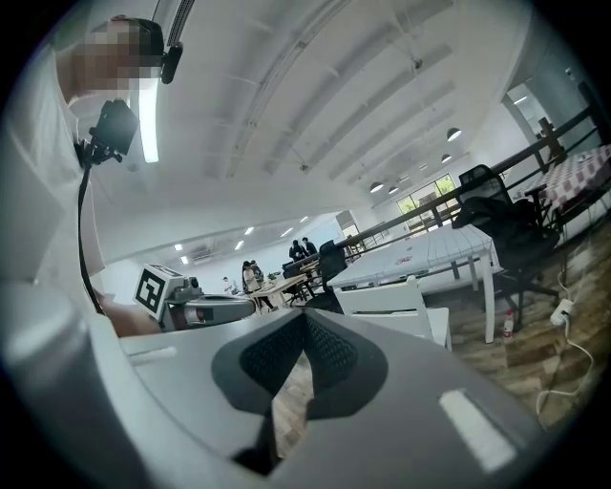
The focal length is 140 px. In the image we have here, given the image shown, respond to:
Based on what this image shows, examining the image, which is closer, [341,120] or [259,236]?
[341,120]

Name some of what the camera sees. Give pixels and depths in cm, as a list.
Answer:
- chair (393,305): 45.5 cm

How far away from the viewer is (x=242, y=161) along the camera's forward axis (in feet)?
9.956

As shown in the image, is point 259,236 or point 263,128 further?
point 259,236

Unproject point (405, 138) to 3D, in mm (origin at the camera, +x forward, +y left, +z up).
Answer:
(4048, -3676, 3705)

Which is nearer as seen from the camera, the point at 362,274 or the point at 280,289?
the point at 362,274

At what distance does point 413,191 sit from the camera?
18.114 ft

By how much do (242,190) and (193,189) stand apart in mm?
1102

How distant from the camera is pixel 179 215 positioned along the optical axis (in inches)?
84.22

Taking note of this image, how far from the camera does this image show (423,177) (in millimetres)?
5021

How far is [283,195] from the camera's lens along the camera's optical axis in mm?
3888

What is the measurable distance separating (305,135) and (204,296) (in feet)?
12.922

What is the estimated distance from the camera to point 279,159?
341.9 centimetres

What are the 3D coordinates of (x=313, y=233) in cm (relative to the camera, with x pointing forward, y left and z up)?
(586.2, -32.8, 23.9)

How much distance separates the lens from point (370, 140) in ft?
13.083

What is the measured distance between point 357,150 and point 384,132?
1079mm

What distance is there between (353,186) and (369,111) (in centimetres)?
341.9

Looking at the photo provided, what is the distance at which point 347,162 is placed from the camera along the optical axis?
474.4 centimetres
